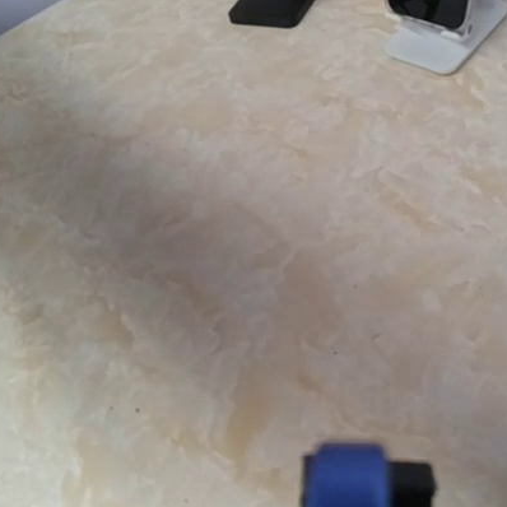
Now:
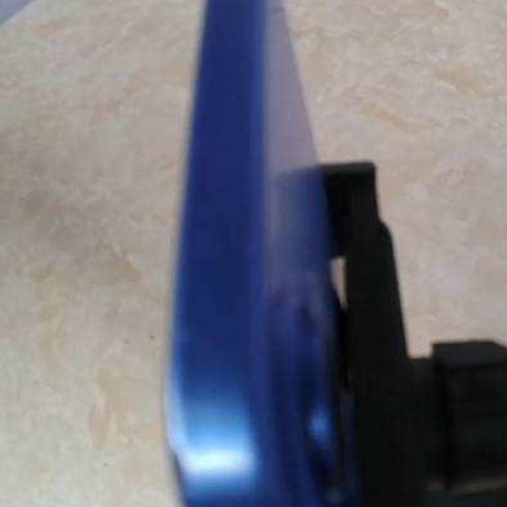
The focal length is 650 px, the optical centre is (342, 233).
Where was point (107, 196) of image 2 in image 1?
[107, 243]
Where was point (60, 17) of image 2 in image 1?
[81, 29]
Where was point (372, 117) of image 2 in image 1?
[392, 209]
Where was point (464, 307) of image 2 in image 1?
[462, 435]
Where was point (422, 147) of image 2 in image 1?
[440, 251]
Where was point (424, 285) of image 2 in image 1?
[425, 405]
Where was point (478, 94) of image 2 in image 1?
[504, 202]
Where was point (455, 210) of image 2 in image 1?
[466, 328]
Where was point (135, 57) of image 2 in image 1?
[154, 92]
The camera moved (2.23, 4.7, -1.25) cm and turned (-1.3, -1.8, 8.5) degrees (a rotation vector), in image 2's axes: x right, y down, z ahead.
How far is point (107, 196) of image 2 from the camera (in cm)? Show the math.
Same point in image 1: (107, 243)
Lens distortion: too large to triangulate
Estimated depth ≈ 45.6 cm
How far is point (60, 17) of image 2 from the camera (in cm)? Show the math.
Same point in image 1: (81, 29)
Lens distortion: too large to triangulate
Estimated depth ≈ 64.1 cm
